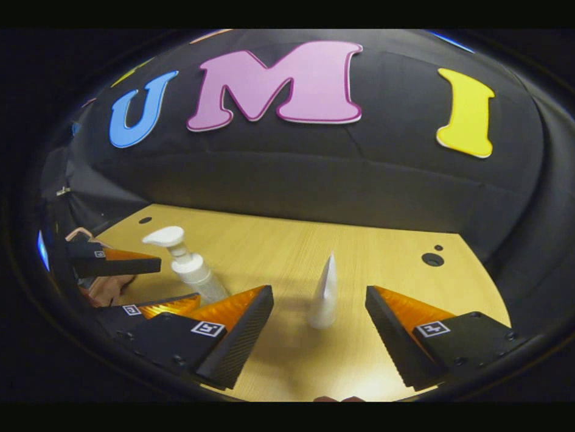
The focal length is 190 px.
[request] The table located at <293, 252> is it farther from camera than pixel <307, 205>? (yes/no)
[reply] no
[request] Pixel <442, 130> is it farther from camera than pixel <228, 208>? (yes/no)
[reply] no
[request] Pixel <328, 180> is it farther from camera than pixel <266, 281>? (yes/no)
[reply] yes
[request] At what distance from the camera does pixel <456, 218> appear in inches? Reply in plain English.
[reply] 13.6 in.
[request] Camera-to-pixel <309, 244> range in inches? Reply in plain English.
[reply] Estimated at 16.4 in.
